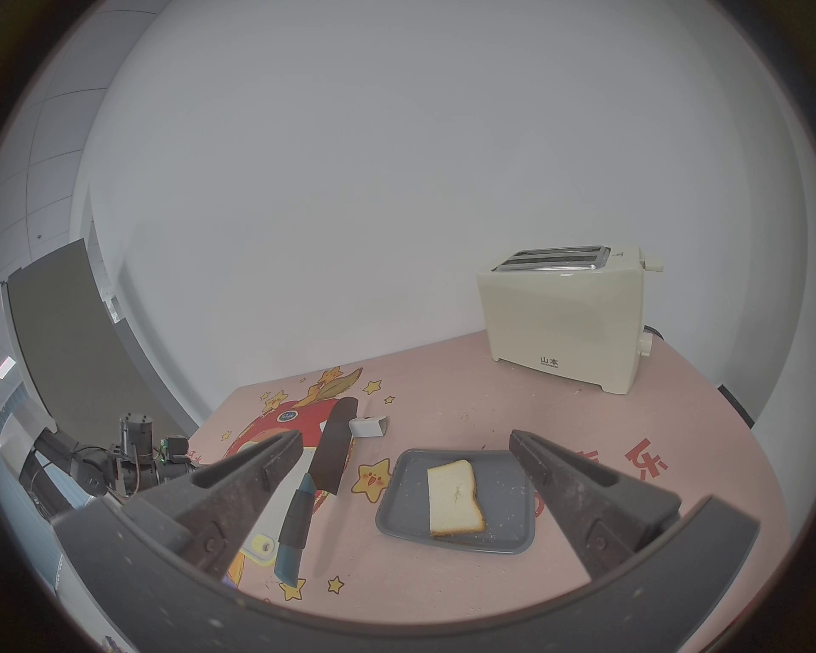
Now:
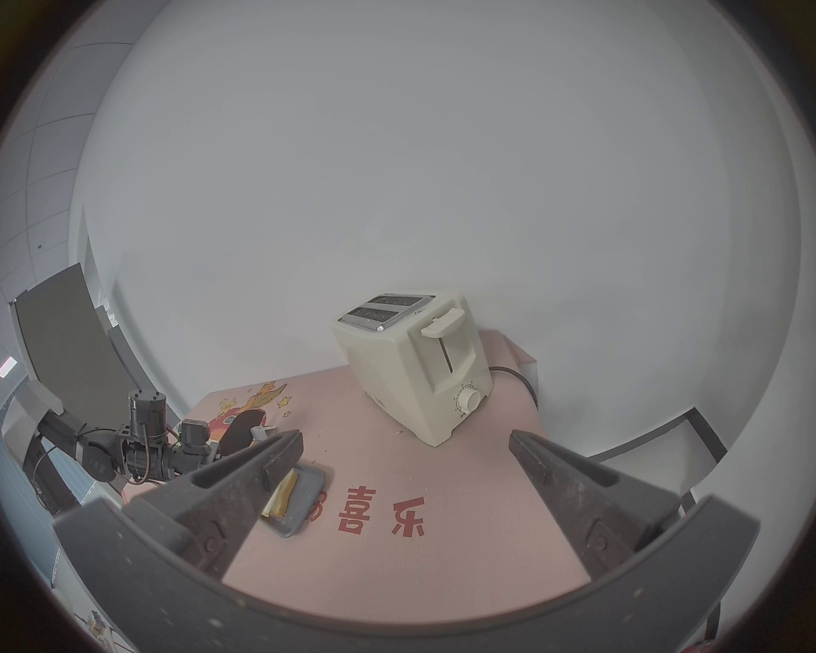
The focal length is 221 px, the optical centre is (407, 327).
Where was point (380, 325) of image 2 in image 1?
[590, 264]
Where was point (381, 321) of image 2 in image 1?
[586, 261]
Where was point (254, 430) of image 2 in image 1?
[352, 423]
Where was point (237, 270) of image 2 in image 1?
[309, 226]
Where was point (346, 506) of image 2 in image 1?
hidden
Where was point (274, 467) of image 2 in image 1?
on the gripper
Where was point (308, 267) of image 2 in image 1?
[418, 222]
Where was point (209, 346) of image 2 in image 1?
[248, 329]
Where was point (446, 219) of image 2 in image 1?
[570, 187]
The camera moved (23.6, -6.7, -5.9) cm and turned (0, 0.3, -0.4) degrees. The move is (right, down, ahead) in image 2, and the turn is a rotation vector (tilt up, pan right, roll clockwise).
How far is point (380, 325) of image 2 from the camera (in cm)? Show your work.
In image 1: (590, 264)
Lens distortion: too large to triangulate
Depth ≈ 25.5 cm
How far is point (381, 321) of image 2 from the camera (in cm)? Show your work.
In image 1: (586, 261)
Lens distortion: too large to triangulate
Depth ≈ 26.8 cm
